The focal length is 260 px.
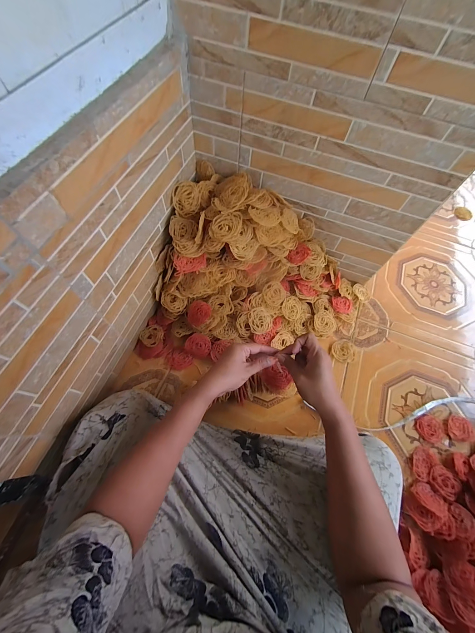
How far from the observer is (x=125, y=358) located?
587mm

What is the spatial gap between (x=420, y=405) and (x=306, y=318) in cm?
32.7

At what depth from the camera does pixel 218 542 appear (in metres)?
0.365

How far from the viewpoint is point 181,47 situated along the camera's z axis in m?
0.402

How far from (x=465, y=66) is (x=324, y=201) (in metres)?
0.259

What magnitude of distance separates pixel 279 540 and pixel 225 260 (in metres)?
0.490

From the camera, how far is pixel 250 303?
1.994ft

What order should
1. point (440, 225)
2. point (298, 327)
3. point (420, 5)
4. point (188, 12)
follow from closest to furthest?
1. point (420, 5)
2. point (188, 12)
3. point (298, 327)
4. point (440, 225)

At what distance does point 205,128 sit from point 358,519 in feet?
2.313

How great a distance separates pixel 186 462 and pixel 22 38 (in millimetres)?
536

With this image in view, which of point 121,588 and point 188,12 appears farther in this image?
point 188,12

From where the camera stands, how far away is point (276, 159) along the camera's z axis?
20.15 inches

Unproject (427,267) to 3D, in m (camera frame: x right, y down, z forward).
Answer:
(0.579, -0.151, 0.779)

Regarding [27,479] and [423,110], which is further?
[27,479]

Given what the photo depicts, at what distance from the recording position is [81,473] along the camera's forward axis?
15.09 inches

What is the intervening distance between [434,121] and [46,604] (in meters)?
0.706

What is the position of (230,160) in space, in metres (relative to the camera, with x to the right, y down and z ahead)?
(-0.015, -0.336, 0.550)

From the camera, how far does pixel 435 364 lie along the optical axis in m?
0.644

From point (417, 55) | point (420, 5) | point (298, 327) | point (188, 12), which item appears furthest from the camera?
point (298, 327)

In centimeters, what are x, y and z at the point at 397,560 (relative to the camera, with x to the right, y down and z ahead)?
(20.0, 30.5, 31.8)

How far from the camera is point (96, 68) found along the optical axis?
30.1 centimetres

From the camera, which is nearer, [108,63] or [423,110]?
[108,63]

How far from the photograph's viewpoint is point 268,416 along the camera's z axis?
562mm
